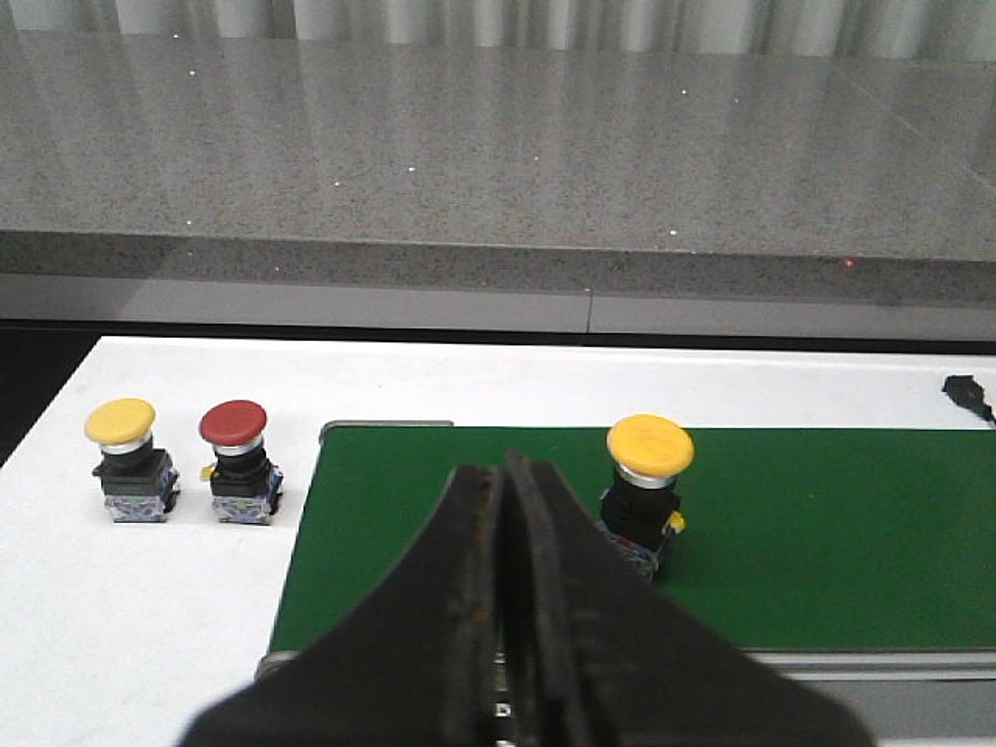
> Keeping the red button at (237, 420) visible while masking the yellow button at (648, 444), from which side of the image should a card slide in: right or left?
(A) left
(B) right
(B)
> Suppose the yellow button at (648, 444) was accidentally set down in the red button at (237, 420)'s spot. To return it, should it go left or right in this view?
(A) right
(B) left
(A)
